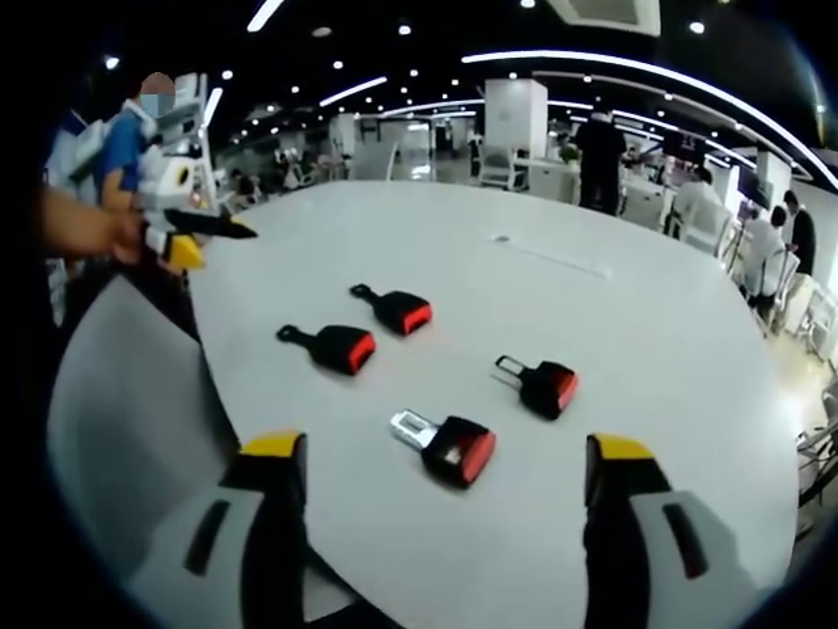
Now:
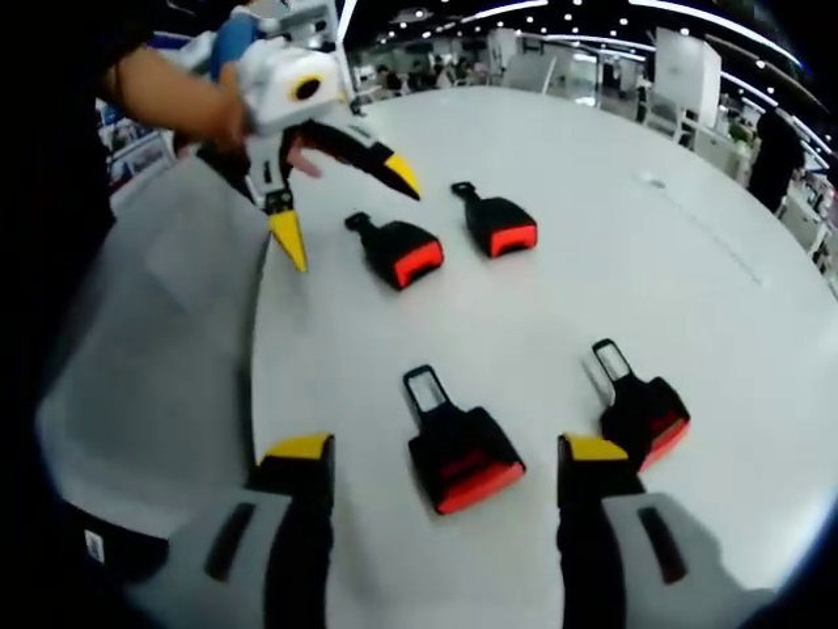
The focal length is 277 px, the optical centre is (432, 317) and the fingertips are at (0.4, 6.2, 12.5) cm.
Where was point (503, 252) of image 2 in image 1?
[413, 328]
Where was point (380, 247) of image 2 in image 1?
[325, 348]
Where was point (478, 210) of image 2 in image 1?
[382, 304]
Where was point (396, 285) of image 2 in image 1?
[350, 372]
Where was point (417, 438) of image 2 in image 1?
[424, 448]
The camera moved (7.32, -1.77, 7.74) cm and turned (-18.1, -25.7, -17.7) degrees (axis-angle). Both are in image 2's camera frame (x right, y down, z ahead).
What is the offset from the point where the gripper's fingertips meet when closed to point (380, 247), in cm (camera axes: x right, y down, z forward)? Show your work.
In image 1: (325, 348)
Lens distortion: small
Without the rotation = (325, 348) rotated by (18.1, 25.7, 17.7) degrees = (462, 246)
Disparity in x = 462 - 380 = 82 px
Pixels from centre = 462 - 432 = 30 px
Depth = (focal length * move right - pixels from centre * move ahead) / disparity = (277 * 7.32 - 30 * 7.74) / 82 = (2027.64 - 232.2) / 82 = 1795.44 / 82 = 21.9 cm
Right of the camera ≈ -4.3 cm
Down from the camera ≈ -5.8 cm
Offset = (right, down, depth) - fingertips = (-4.3, -5.8, 21.9) - (0.4, 6.2, 12.5) = (-4.7, -12.0, 9.4) cm
Between the fingers? no
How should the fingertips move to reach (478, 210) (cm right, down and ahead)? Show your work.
In image 1: (382, 304)
Lens distortion: small
Without the rotation = (382, 304) rotated by (18.1, 25.7, 17.7) degrees = (531, 214)
Disparity in x = 531 - 478 = 53 px
Pixels from centre = 531 - 432 = 99 px
Depth = (focal length * move right - pixels from centre * move ahead) / disparity = (277 * 7.32 - 99 * 7.74) / 53 = (2027.64 - 766.26) / 53 = 1261.38 / 53 = 23.8 cm
Right of the camera ≈ 4.2 cm
Down from the camera ≈ -9.8 cm
Offset = (right, down, depth) - fingertips = (4.2, -9.8, 23.8) - (0.4, 6.2, 12.5) = (3.8, -16.0, 11.3) cm
Between the fingers? no
